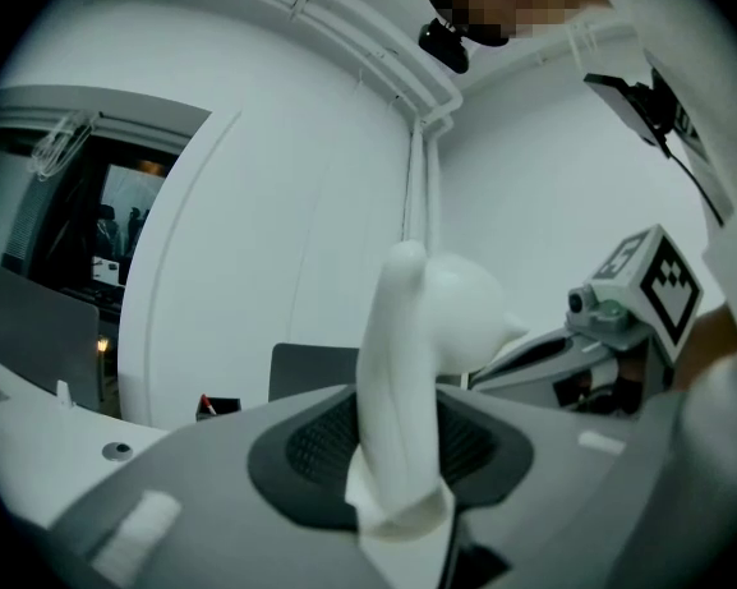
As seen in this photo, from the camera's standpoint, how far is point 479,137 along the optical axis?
110.2 cm

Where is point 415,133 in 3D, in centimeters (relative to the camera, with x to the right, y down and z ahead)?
(33.7, -120.7, 115.0)

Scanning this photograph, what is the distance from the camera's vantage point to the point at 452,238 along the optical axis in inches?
44.75

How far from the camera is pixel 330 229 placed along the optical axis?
0.785m

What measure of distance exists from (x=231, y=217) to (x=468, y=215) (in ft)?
4.092

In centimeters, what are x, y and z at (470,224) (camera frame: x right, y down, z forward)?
(63.2, -43.8, 105.8)

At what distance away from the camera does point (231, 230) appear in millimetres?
555

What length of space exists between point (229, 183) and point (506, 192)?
1394 millimetres

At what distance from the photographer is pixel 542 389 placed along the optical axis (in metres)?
0.089

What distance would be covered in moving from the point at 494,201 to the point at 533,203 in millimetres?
232

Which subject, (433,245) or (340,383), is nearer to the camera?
(340,383)

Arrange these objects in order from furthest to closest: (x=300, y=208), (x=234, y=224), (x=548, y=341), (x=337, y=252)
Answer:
(x=337, y=252) > (x=300, y=208) > (x=234, y=224) > (x=548, y=341)

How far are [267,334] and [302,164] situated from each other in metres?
0.698

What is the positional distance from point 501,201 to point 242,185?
4.302 ft

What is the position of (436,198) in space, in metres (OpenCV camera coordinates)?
(0.455, -0.654, 1.174)

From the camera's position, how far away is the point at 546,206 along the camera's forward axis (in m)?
0.730

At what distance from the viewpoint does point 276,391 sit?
1.332ft

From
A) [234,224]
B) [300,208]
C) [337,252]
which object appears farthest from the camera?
[337,252]

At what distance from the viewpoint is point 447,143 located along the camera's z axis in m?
1.330

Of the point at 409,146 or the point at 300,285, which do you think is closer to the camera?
the point at 300,285

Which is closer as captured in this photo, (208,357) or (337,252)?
(208,357)

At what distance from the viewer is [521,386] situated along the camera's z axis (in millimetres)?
99

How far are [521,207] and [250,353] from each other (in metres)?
1.442
